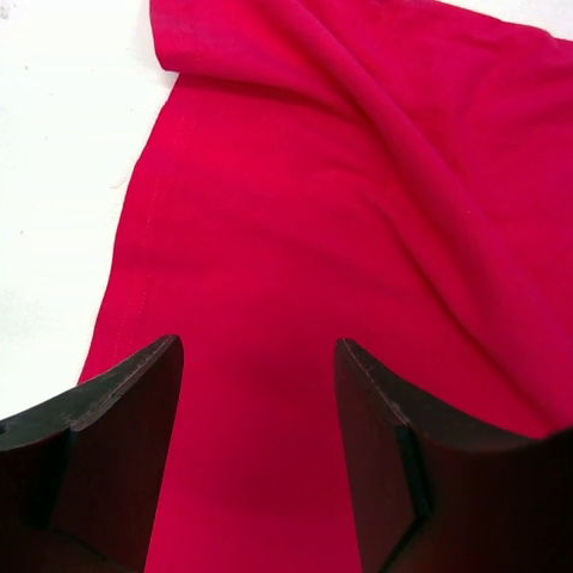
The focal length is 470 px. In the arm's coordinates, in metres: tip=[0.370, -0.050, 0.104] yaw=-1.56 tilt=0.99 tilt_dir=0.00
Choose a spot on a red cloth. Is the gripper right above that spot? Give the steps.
Red cloth: at (420, 179)
Where the gripper would land: (260, 345)
Error right in the image ≈ 0.075 m
Error up in the image ≈ 0.078 m
Image right, in the arm's axes = (cos(yaw), sin(yaw)) = (cos(-1.56), sin(-1.56)) = (0.011, -1.000)
Image up, in the arm's axes = (-sin(yaw), cos(yaw)) = (1.000, 0.011)
Move = error right × image right + error up × image up = 0.075 × (0.011, -1.000) + 0.078 × (1.000, 0.011) = (0.079, -0.074) m
New position = tip + move = (0.370, -0.050) + (0.079, -0.074) = (0.449, -0.124) m
Distance to move = √(0.079² + (-0.074)²) = 0.108 m
Lined up (within 0.02 m)? 0.108 ≥ 0.02, so no
